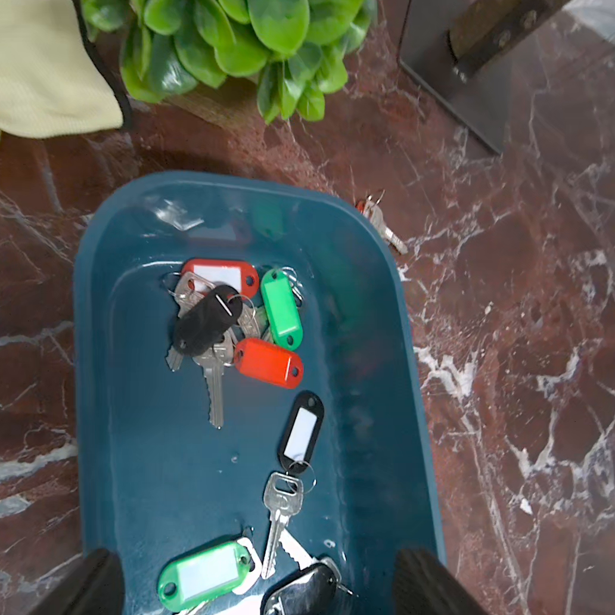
> How long is the black-tagged key at pixel (201, 327) in actual size? In m, please. Digits only.
0.048
> Depth to the green-tagged key at pixel (280, 307), please. In m, please. Digits only.
0.250
> Estimate the distance between the camera and the red-tagged key at pixel (265, 362). In m, please. Digits only.
0.240
> Do you know how wide the black-tagged key at pixel (201, 327) is? In m, please. Digits only.
0.023
> What's the range from the camera to the black-tagged key at pixel (201, 327)? In m, please. Digits only.
0.226
